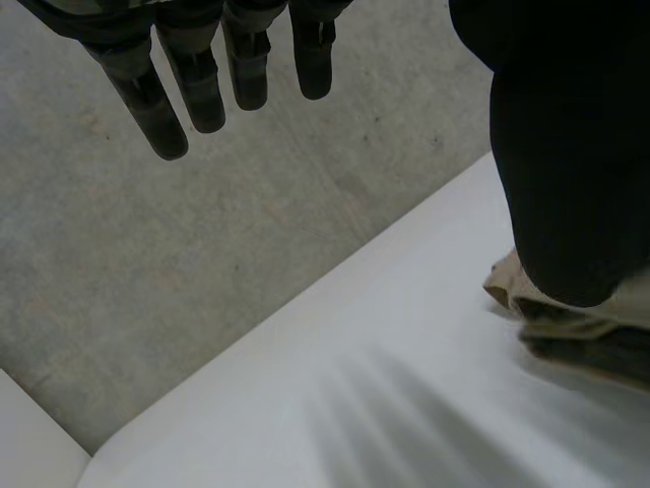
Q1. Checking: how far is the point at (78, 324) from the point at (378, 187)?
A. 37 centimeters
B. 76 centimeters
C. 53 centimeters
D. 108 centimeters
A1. C

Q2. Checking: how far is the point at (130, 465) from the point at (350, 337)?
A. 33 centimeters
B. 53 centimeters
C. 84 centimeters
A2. A

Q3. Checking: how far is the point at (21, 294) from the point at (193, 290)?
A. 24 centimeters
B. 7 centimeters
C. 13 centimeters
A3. A

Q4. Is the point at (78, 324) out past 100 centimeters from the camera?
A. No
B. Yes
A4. A

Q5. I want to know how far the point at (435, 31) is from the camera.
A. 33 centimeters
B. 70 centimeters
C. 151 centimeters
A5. B

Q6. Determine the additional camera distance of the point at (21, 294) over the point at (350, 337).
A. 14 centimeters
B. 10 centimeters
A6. A

